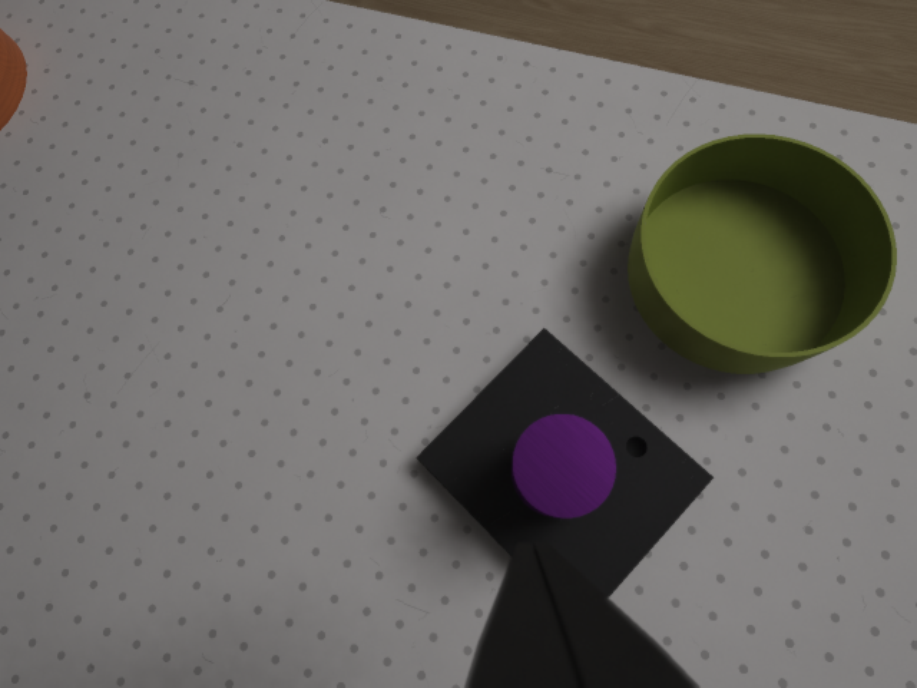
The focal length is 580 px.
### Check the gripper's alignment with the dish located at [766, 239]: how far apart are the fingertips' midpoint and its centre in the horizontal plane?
0.147 m

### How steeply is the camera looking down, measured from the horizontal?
73 degrees

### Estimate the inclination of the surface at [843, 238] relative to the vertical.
5 degrees

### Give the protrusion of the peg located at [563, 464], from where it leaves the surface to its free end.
0.038 m

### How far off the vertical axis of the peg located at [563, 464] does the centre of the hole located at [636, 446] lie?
0.033 m

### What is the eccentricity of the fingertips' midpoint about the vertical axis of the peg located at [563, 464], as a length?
0.032 m

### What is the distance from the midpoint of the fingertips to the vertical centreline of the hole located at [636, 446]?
0.059 m

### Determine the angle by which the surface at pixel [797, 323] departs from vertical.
90 degrees

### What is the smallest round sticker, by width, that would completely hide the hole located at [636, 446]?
0.008 m

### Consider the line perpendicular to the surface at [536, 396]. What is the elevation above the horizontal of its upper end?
90 degrees

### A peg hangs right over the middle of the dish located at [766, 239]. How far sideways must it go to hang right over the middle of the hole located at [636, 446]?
0.089 m

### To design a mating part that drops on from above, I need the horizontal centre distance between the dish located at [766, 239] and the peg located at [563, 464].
0.117 m

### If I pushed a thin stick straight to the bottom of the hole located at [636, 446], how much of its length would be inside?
0.005 m

